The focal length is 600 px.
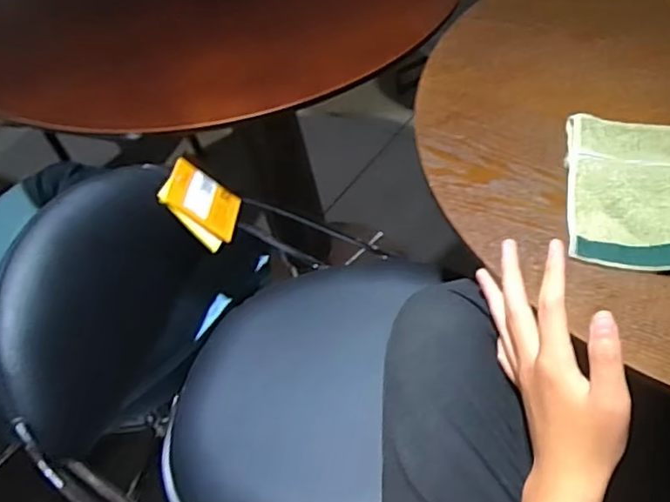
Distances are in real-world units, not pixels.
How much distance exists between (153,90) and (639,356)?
2.099ft

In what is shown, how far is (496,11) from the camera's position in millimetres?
704

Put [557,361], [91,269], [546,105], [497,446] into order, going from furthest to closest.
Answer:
[91,269] → [546,105] → [497,446] → [557,361]

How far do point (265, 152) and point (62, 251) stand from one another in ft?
1.732

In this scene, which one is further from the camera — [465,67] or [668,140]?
[465,67]

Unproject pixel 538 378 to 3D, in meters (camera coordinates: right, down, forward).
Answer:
(0.140, 0.087, 0.392)

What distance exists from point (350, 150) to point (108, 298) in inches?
49.72

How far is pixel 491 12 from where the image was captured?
0.705 meters

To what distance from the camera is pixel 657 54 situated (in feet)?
1.929

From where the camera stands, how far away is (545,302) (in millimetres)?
392

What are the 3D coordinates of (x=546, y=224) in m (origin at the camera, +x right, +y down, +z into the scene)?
(0.175, -0.022, 0.474)

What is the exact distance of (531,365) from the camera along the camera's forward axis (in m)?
0.402

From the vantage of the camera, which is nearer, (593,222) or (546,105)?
(593,222)

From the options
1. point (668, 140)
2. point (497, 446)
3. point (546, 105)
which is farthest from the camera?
point (546, 105)

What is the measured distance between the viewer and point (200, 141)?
1.868m

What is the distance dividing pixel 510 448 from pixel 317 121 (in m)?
1.419

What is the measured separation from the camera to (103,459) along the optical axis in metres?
1.110

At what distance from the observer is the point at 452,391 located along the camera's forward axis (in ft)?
1.453

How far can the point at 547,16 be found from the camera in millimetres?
679

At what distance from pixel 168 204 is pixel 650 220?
18.61 inches

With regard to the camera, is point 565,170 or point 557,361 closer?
point 557,361

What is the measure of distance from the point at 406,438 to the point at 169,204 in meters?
0.361

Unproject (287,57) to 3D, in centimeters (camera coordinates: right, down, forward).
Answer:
(-6.2, -28.3, 91.3)
